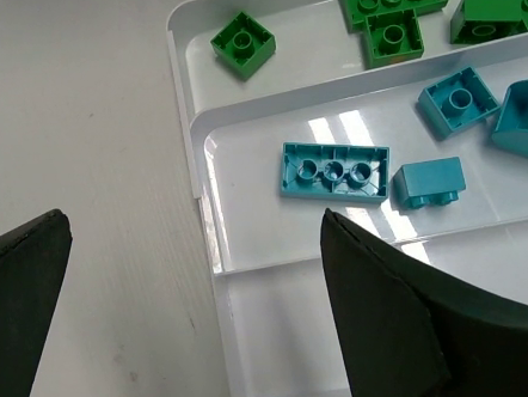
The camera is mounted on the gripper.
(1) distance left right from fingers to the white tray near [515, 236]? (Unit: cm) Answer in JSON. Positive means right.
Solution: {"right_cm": 18.7}
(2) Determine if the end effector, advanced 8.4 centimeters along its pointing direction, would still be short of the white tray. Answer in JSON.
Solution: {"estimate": false}
